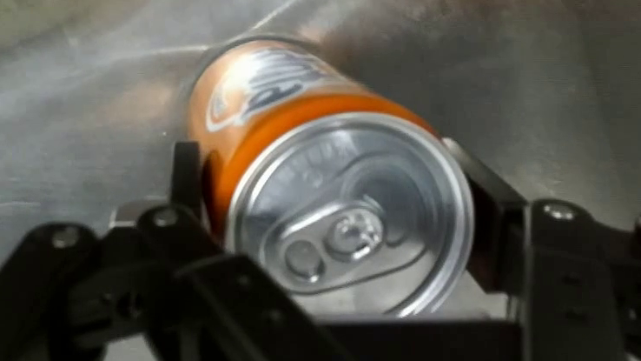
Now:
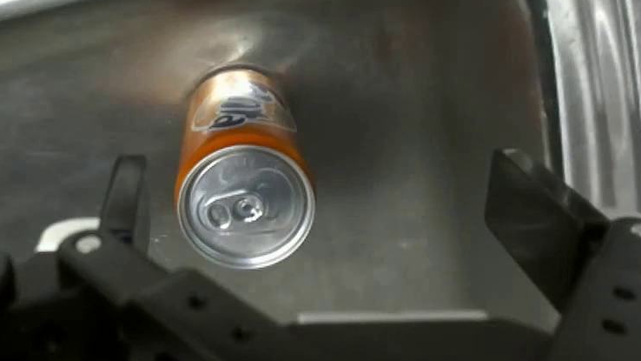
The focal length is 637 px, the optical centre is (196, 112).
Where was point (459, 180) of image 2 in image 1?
[606, 153]
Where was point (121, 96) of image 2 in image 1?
[89, 106]
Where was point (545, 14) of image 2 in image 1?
out of view
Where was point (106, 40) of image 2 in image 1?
[54, 24]
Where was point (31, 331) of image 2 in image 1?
on the gripper
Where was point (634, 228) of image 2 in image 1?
on the gripper
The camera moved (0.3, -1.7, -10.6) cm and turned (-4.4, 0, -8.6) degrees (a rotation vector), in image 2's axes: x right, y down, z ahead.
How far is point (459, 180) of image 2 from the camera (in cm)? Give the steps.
In image 1: (606, 153)
Lens distortion: small
Without the rotation = (606, 153) rotated by (4.4, 0, 8.6) degrees = (597, 165)
Disparity in x = 597 − 459 = 138 px
Pixels from centre = 597 − 196 = 401 px
Depth = (focal length × move right − pixels from centre × move ahead) / disparity = (637 × 0.3 − 401 × (-10.6)) / 138 = (191.1 − (-4250.6)) / 138 = 4441.7 / 138 = 32.2 cm
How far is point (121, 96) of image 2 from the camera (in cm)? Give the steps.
In image 1: (89, 106)
Lens distortion: small
Without the rotation = (89, 106) rotated by (4.4, 0, 8.6) degrees = (94, 41)
Disparity in y = 41 − 96 = -55 px
Pixels from centre = 41 − 112 = -71 px
Depth = (focal length × move down − pixels from centre × move ahead) / disparity = (637 × (-1.7) − (-71) × (-10.6)) / (-55) = (-1082.9 − 752.6) / (-55) = -1835.5 / (-55) = 33.4 cm
